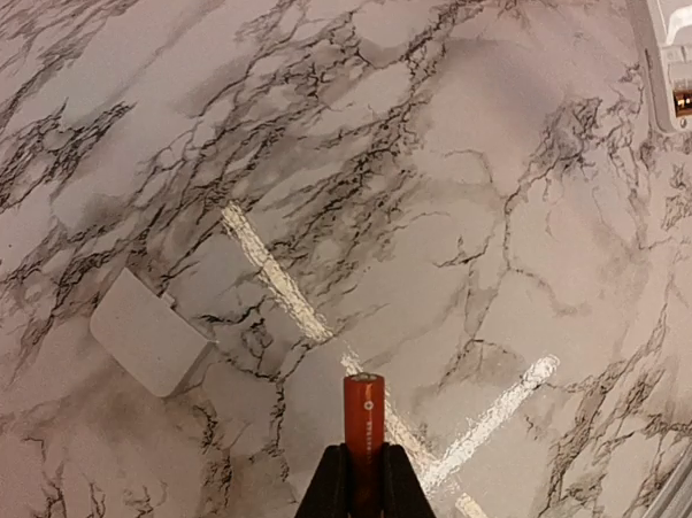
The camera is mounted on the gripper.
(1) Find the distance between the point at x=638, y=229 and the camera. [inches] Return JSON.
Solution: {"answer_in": 7.6}
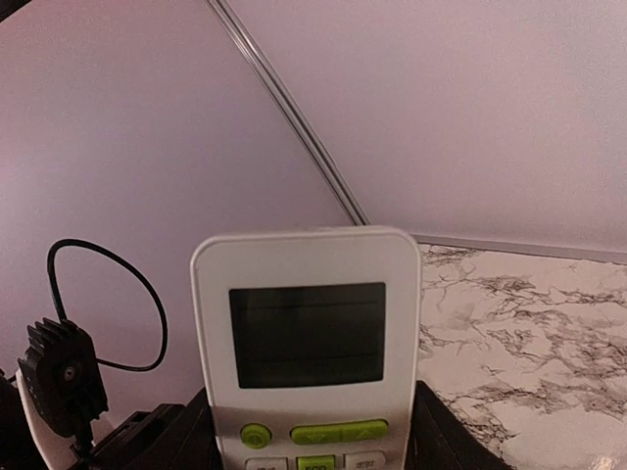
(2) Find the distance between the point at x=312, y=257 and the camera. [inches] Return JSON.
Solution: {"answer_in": 3.1}
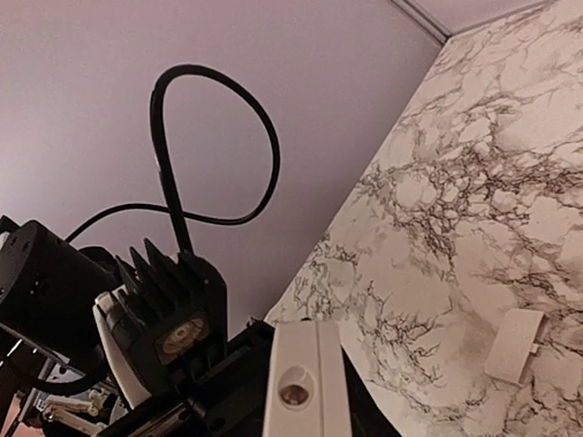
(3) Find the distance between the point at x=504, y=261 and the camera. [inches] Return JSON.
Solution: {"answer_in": 12.1}
